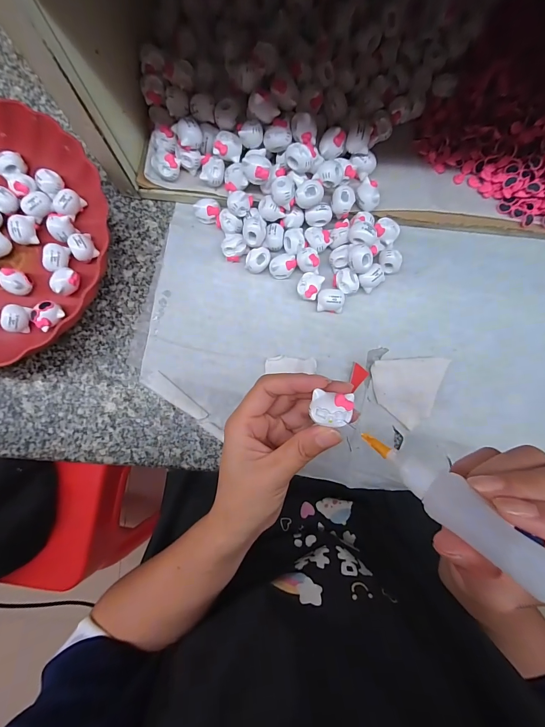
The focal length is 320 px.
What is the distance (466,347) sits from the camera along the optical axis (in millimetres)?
312

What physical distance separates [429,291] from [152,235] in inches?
11.10

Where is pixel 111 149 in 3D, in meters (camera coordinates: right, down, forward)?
(-0.130, -0.173, 0.258)

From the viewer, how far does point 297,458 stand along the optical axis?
193mm

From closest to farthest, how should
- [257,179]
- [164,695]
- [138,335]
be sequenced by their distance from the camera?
[164,695] → [257,179] → [138,335]

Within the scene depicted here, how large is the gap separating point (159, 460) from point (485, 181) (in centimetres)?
41.3

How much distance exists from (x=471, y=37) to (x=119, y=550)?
2.995ft

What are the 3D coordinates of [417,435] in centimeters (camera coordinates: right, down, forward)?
(13.7, 6.8, 30.1)

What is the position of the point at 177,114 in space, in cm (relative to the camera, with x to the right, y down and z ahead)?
(-8.6, -22.3, 28.6)

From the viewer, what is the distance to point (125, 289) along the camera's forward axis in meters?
0.315

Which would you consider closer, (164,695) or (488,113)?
(164,695)

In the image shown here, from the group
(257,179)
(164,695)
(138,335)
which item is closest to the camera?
(164,695)

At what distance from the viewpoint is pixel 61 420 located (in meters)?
0.302

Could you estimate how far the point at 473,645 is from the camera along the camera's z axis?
7.96 inches

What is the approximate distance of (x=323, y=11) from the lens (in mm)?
308

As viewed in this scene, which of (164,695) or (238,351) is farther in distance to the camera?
(238,351)

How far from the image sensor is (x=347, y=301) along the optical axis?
31.2 centimetres

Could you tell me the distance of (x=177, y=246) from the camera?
0.309 metres

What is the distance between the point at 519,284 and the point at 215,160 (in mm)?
320

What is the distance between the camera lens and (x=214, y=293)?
0.313m

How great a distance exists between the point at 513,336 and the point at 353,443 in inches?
7.59

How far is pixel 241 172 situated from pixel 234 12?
0.570ft
